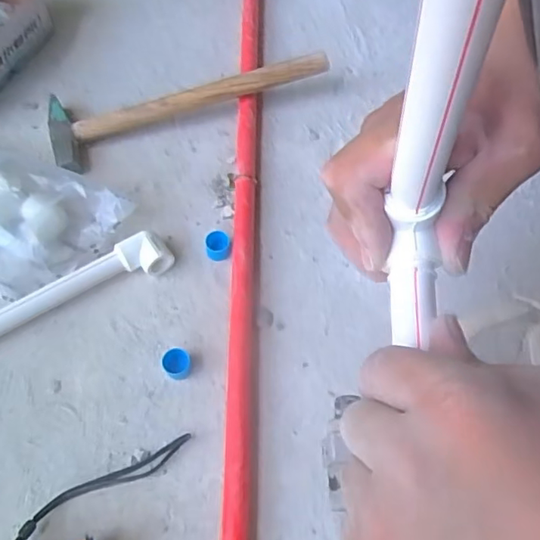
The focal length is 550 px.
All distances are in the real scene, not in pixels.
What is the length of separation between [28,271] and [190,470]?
24.1 cm

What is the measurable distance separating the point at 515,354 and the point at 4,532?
41.3 centimetres

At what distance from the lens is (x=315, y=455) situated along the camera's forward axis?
0.44m

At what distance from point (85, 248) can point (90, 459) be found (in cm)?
20.2

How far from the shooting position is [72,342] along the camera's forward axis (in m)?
0.48

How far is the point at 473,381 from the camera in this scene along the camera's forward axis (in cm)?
17.9

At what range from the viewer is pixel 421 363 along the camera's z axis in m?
0.19

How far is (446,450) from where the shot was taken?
0.17 meters

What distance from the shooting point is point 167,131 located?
59.6 cm

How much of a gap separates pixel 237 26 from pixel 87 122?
0.25 meters

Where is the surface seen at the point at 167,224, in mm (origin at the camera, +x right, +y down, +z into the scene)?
(-104, -46, 552)

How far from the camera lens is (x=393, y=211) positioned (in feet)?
0.79

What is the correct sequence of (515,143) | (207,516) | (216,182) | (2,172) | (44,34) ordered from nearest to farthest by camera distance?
(515,143) < (207,516) < (2,172) < (216,182) < (44,34)

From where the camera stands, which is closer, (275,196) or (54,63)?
(275,196)

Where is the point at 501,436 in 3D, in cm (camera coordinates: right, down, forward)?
(7.1, 5.1, 16.8)

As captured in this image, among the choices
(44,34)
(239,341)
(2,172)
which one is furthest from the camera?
(44,34)

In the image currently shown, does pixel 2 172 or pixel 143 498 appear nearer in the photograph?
pixel 143 498

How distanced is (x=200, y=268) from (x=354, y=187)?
0.32 metres

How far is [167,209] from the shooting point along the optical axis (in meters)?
0.56

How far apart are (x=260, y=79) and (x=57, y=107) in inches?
8.70

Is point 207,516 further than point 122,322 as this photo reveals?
No

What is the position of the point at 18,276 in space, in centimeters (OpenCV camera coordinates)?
(-23.3, 0.6, 50.5)

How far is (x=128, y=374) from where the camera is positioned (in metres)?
0.47
